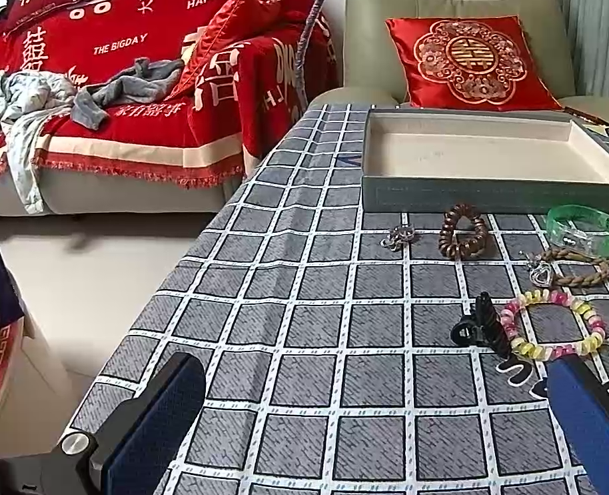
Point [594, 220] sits 12.2 inches from the camera.
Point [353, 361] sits 9.0 inches from the camera.
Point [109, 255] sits 53.5 inches from the camera.
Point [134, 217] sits 61.1 inches from the camera.
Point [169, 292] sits 11.7 inches from the camera.
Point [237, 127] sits 40.2 inches from the camera.
